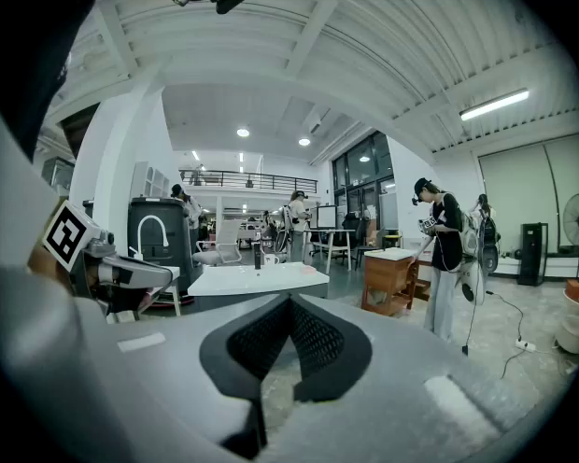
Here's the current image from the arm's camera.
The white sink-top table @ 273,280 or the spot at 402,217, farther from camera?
The spot at 402,217 is farther.
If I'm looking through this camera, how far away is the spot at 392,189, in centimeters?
That's 400 centimeters.
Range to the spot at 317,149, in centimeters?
It's about 678 centimeters away.
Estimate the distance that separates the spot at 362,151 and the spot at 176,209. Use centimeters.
Roughly 647 centimeters in a straight line.
